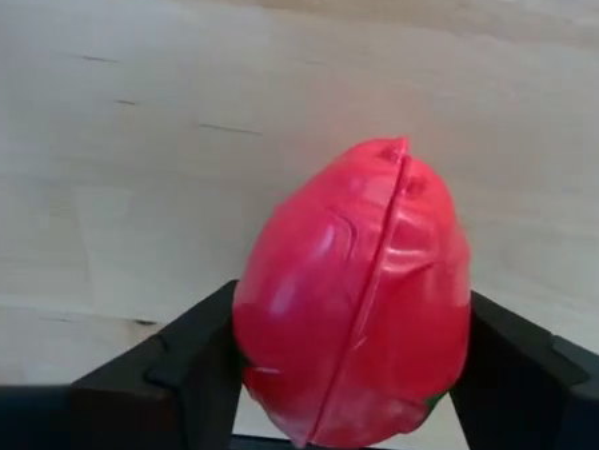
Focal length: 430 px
Does the spot at pixel [459, 333] fall at a range of less than 0.032 m from the camera? Write 1 for yes and 0 for no.
=> 0
Does the red toy fruit near [354, 315] fall at a range of less than 0.046 m from the camera? Write 1 for yes and 0 for no.
=> 0
Does the spot at pixel [482, 36] fall at a range of less than 0.05 m from the camera? Write 1 for yes and 0 for no.
=> 0
